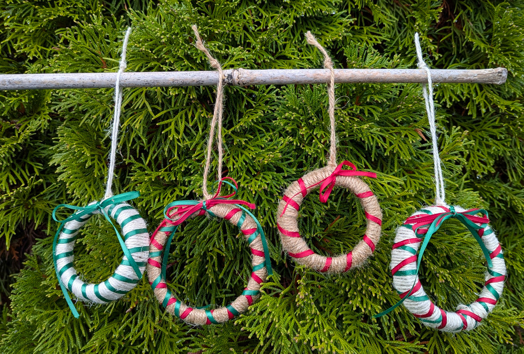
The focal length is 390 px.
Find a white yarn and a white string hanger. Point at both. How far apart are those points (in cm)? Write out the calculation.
White yarn: at (116, 115), depth ≈ 31.3 cm
White string hanger: at (432, 124), depth ≈ 31.6 cm
Gap across the image ≈ 25.6 cm
Depth gap = 31.6 - 31.3 = 0.3 cm
Total distance = √(gap across the image² + depth gap²) = √(25.6² + 0.3²) = 25.6 cm
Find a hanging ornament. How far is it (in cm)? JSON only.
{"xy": [210, 209], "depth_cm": 31.1}
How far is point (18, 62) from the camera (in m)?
0.434
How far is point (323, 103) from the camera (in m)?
0.378
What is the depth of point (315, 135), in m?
0.376
